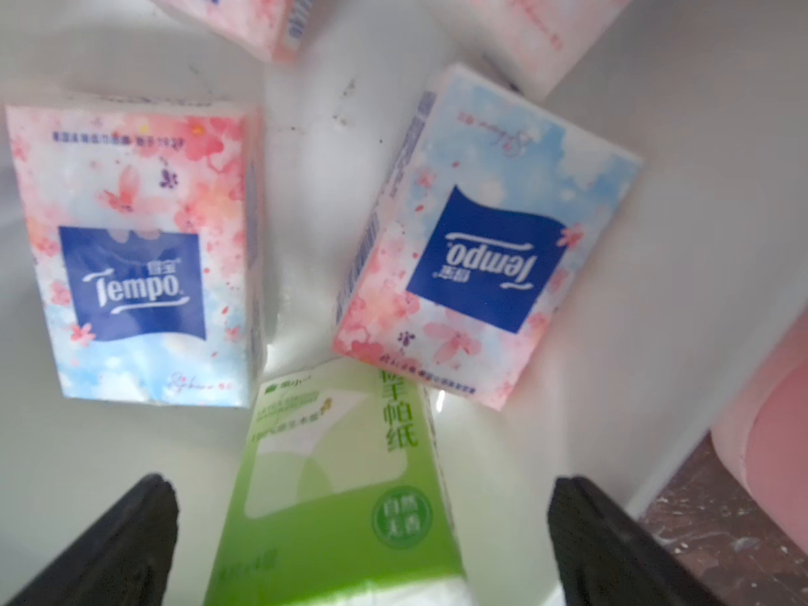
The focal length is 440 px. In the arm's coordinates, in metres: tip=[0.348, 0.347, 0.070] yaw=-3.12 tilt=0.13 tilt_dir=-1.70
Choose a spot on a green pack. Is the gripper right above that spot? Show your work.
Green pack: pixel (339, 535)
Going straight down, the gripper lands at: (363, 422)
Offset right in the picture ~ -0.005 m
Offset up in the picture ~ -0.009 m
Picture right, in the arm's axes = (cos(yaw), sin(yaw)) = (cos(-3.12), sin(-3.12)) = (-1.000, -0.022)
Picture up, in the arm's axes = (-sin(yaw), cos(yaw)) = (0.022, -1.000)
Move = offset right * picture right + offset up * picture up = -0.005 * (-1.000, -0.022) + (-0.009) * (0.022, -1.000) = (0.005, 0.009) m
New position = tip + move = (0.348, 0.347) + (0.005, 0.009) = (0.353, 0.356) m
Length of the move = sqrt(0.005**2 + 0.009**2) = 0.010 m
Lined up (within 0.02 m)? 0.010 < 0.02, so yes
